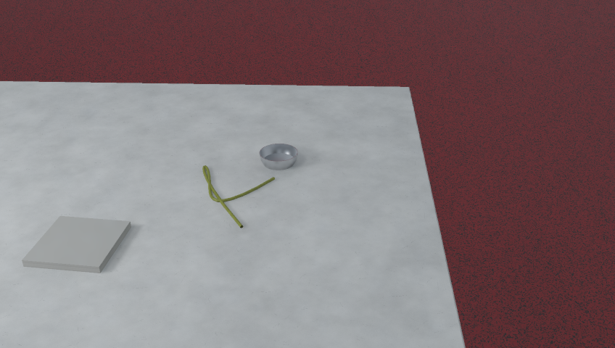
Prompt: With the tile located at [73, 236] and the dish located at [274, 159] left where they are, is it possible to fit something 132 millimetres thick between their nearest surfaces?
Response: Yep.

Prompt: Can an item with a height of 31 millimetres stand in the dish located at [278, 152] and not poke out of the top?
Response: Nope.

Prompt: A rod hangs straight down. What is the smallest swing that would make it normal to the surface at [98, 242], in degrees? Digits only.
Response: 0

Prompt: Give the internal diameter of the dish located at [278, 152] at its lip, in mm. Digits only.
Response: 59

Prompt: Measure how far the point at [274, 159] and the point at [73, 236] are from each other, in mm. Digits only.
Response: 335

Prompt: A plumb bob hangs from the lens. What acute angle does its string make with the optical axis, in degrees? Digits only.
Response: 60

